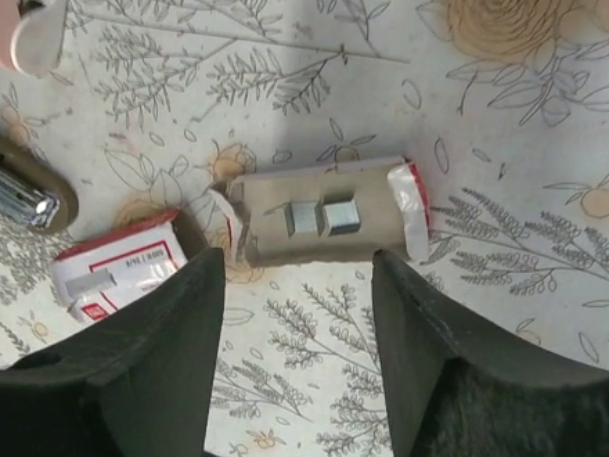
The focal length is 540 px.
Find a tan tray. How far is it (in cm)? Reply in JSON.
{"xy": [269, 220], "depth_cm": 22.0}
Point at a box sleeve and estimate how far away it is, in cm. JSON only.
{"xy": [122, 270], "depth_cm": 22.7}
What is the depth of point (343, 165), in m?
0.200
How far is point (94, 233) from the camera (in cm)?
24.9
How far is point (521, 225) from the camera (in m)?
0.195
